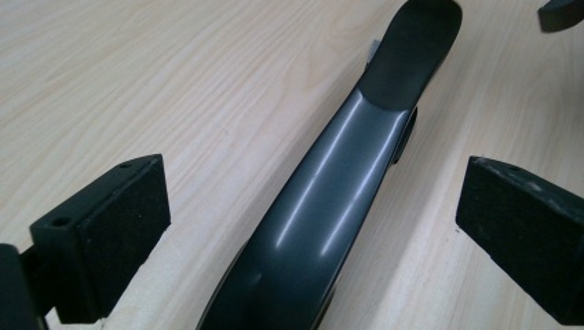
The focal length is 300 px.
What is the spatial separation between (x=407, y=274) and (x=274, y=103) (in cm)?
16.1

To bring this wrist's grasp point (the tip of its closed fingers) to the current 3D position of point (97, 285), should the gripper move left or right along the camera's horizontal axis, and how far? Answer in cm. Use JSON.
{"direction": "left", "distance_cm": 5.2}

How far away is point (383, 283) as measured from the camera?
18.1 cm

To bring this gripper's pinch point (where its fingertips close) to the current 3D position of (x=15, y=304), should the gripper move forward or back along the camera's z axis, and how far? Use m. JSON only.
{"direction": "back", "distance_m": 0.062}

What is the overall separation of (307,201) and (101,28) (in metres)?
0.296

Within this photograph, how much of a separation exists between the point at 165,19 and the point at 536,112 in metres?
0.359

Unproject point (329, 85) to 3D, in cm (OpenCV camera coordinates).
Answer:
(3.5, -7.0, 26.4)

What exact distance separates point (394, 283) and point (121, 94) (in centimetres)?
25.3

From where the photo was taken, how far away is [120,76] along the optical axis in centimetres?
25.9

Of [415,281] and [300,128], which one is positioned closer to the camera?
[415,281]

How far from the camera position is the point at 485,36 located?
0.311 meters

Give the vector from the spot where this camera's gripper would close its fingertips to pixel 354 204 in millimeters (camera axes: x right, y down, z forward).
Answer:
(15, 9, 7)

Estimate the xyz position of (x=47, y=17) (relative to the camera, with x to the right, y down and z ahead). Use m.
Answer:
(-0.241, -0.146, 0.293)

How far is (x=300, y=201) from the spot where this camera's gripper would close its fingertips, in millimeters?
14

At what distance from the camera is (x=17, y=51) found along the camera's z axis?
0.267 meters

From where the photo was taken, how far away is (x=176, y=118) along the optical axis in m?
0.238

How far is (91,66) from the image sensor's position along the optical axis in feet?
0.863

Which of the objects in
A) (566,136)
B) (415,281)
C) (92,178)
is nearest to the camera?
(415,281)

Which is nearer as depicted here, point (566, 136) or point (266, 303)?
point (266, 303)

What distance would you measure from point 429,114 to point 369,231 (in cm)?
12.1

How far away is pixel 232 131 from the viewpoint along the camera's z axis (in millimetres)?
235

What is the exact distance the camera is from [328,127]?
0.134 metres

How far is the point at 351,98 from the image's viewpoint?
0.447ft

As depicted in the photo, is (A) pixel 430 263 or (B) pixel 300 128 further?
(B) pixel 300 128

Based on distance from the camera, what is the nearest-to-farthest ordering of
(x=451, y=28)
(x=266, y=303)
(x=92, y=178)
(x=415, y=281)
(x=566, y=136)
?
(x=266, y=303), (x=451, y=28), (x=415, y=281), (x=92, y=178), (x=566, y=136)

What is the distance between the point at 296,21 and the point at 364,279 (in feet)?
0.843

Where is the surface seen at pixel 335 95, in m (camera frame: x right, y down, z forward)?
(0.039, -0.060, 0.259)
